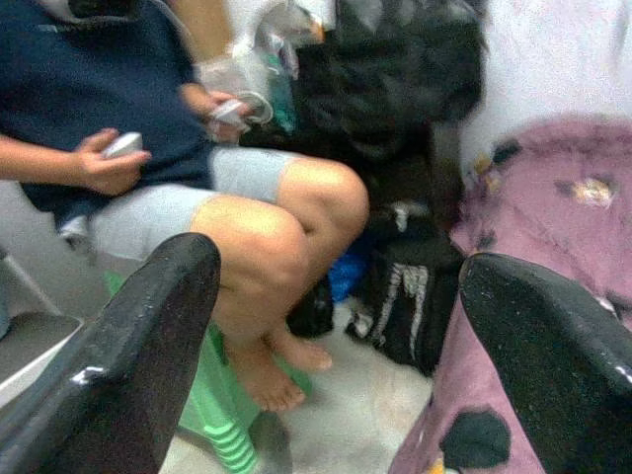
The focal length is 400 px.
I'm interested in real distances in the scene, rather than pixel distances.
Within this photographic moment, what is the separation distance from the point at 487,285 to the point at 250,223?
1.691 feet

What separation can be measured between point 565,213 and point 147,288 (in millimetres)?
995

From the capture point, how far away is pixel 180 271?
0.256ft

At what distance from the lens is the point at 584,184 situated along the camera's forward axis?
0.98m

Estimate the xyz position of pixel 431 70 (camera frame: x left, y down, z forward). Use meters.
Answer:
(-0.253, -0.365, 0.885)

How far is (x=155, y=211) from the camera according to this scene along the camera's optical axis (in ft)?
2.11

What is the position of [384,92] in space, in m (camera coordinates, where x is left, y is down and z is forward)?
(-0.157, -0.330, 0.925)

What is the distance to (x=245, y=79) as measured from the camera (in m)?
1.25

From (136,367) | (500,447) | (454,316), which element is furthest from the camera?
(454,316)

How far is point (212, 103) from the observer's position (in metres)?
0.83

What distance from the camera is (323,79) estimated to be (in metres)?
0.97

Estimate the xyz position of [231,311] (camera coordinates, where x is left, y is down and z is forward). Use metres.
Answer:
(0.134, 0.120, 0.634)

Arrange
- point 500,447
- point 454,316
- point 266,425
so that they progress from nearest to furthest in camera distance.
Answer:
point 500,447 < point 454,316 < point 266,425

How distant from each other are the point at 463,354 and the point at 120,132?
2.211ft

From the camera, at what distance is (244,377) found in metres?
0.85

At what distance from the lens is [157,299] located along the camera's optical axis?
68 millimetres

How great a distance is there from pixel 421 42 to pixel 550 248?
0.51 meters

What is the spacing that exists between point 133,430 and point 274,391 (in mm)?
837

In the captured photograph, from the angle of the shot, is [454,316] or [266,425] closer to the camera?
[454,316]

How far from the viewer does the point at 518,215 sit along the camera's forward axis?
90.8 centimetres

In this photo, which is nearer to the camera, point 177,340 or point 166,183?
point 177,340

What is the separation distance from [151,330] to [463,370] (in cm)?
61.4

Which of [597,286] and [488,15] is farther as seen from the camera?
[488,15]
